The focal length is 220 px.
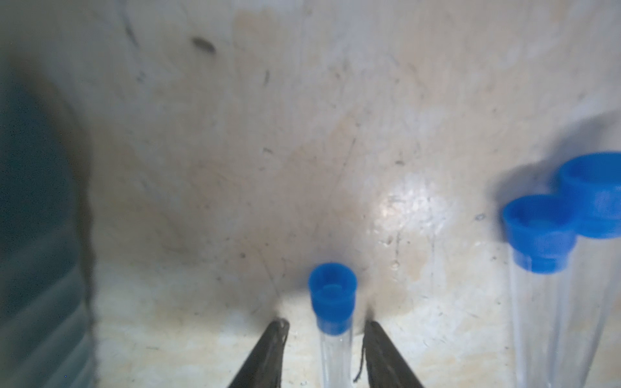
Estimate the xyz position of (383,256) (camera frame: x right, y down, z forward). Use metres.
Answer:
(0.022, 0.016, 0.074)

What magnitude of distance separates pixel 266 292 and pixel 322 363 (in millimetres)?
50

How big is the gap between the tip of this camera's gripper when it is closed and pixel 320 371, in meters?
0.03

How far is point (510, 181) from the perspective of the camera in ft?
0.21

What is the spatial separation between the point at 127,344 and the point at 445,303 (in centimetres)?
12.9

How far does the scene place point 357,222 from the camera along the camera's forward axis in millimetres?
67

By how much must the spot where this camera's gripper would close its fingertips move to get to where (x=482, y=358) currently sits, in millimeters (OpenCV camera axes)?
(82, 21, 13)

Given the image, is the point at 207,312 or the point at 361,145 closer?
the point at 361,145

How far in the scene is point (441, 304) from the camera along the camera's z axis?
87mm

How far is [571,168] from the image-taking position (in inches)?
2.43

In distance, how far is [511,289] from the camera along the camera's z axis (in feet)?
0.28

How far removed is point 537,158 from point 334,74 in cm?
6.1

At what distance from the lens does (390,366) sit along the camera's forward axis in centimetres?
6.7

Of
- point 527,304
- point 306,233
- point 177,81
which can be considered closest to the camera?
point 177,81

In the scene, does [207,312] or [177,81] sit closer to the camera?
[177,81]

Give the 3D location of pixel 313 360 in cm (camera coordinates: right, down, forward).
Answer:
(-0.2, 6.7, 10.0)

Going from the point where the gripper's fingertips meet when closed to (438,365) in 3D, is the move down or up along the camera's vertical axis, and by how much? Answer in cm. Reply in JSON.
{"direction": "down", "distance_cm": 2.5}

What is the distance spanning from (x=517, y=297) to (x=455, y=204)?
0.06 metres

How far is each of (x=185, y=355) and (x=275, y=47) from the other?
0.11 meters

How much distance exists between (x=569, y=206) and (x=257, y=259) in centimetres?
9.3

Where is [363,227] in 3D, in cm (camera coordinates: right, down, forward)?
(1.5, 0.7, 6.8)

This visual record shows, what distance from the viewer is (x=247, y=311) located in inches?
3.26

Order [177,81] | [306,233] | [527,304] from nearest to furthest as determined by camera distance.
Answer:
[177,81], [306,233], [527,304]

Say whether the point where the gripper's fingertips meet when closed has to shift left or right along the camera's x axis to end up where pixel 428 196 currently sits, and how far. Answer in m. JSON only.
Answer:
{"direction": "right", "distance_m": 0.033}

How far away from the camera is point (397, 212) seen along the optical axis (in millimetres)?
66

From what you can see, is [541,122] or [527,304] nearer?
[541,122]

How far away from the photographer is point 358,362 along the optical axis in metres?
0.10
